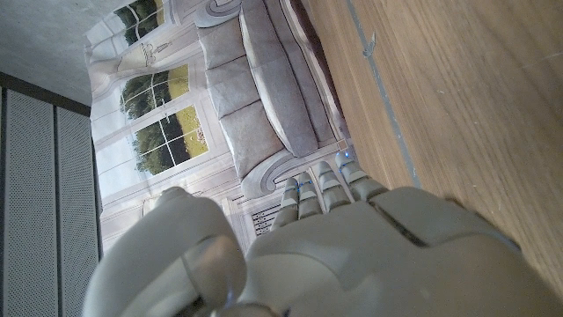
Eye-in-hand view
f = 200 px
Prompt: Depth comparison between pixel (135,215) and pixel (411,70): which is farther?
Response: pixel (135,215)

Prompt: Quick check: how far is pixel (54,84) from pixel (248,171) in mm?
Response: 1362

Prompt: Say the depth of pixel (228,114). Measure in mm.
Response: 604

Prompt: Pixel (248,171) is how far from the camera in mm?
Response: 582

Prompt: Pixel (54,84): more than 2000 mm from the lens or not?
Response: no

